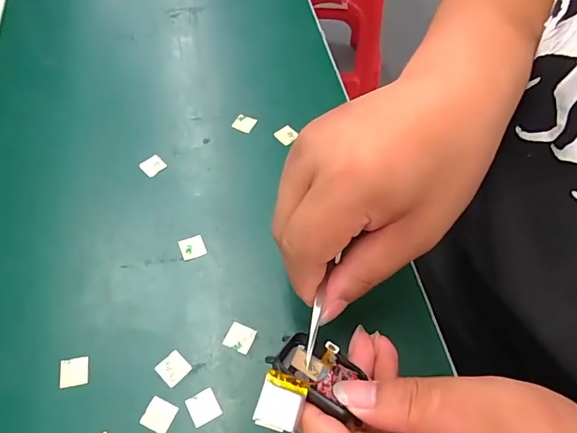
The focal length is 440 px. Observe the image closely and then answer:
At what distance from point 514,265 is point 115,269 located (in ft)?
0.837

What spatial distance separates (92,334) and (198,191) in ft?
0.388

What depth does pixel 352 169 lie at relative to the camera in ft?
0.604

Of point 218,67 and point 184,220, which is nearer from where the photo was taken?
point 184,220

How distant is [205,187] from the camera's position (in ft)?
1.031

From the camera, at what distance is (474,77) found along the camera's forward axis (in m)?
0.213

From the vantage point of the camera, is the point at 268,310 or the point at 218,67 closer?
the point at 268,310

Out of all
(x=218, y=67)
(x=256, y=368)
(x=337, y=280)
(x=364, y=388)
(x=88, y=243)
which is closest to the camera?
(x=364, y=388)

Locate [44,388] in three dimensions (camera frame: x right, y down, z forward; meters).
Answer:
(-0.137, 0.096, 0.233)

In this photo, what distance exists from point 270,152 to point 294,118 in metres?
0.040

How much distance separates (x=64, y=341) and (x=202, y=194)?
13.0cm

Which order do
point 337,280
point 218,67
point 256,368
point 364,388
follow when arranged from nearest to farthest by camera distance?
point 364,388
point 337,280
point 256,368
point 218,67

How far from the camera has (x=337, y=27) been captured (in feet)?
5.134

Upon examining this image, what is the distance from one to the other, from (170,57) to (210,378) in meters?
0.287

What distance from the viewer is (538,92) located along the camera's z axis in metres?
0.261

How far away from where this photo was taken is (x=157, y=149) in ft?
1.086

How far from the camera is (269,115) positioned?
357 millimetres

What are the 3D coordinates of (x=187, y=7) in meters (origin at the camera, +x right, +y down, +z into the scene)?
(-0.100, -0.203, 0.432)

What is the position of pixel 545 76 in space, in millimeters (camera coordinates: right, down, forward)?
(138, -76, 255)

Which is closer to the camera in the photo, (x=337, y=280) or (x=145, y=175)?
(x=337, y=280)

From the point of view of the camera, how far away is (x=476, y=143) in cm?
20.5

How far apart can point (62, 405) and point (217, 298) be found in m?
0.103

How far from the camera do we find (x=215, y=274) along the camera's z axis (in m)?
0.277
